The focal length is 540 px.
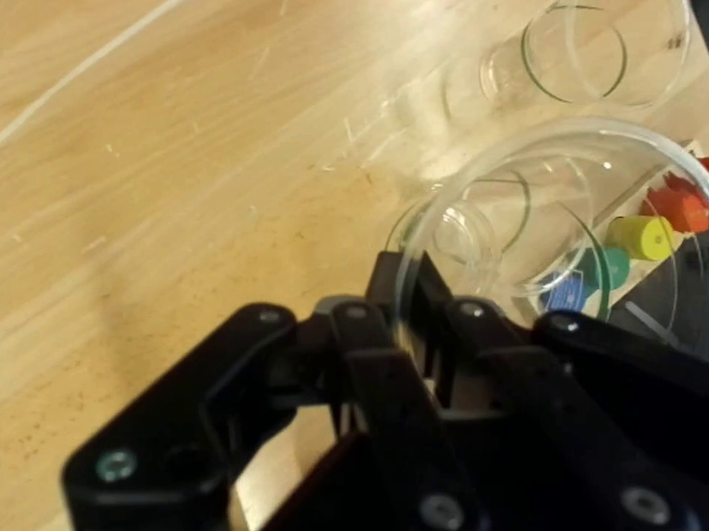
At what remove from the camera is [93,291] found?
13.29 inches

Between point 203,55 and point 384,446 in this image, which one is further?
point 203,55

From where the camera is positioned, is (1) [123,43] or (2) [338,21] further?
(2) [338,21]

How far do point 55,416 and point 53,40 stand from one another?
235mm

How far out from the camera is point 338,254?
15.29 inches

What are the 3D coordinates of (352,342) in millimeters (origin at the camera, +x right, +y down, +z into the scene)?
(-1, 16, 113)

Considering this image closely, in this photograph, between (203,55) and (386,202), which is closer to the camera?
(203,55)

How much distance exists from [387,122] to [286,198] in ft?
0.305

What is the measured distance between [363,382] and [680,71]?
1.674 ft

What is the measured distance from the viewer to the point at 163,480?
0.074 metres

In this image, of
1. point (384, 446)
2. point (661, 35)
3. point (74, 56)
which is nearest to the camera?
point (384, 446)

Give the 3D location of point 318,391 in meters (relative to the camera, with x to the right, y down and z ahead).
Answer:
(-0.008, 0.028, 0.121)

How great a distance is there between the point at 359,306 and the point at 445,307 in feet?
0.065

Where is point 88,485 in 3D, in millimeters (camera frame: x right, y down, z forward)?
(-36, 30, 72)

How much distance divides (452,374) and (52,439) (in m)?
0.315

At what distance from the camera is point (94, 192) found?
13.16 inches

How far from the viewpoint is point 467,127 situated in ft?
1.361

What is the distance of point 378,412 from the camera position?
8.6cm

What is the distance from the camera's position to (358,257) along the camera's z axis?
1.291 feet

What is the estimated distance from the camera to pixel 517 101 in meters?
0.428

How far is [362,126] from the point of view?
1.275 feet

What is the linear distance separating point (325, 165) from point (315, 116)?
34 mm

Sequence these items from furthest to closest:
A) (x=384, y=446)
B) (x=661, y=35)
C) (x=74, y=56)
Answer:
(x=661, y=35) > (x=74, y=56) > (x=384, y=446)
